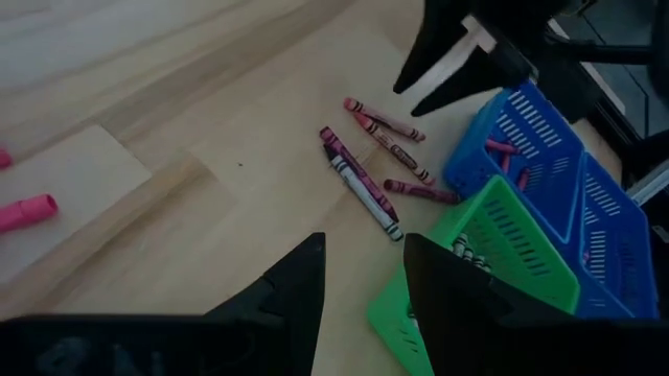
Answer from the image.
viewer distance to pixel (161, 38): 0.223m.
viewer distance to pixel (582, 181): 0.318m.
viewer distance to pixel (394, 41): 0.352m.
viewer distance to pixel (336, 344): 0.210m.
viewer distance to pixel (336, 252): 0.232m.
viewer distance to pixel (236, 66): 0.245m.
